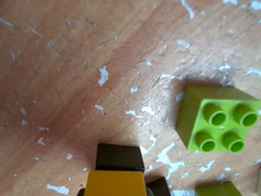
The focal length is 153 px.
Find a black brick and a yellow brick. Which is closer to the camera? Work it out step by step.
Black brick: at (118, 158), depth ≈ 10.1 cm
Yellow brick: at (115, 190), depth ≈ 7.7 cm
Compare the depths: 7.7 < 10.1
Closer: yellow brick
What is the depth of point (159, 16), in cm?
7.7
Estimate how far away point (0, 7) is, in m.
0.074
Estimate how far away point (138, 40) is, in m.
0.082
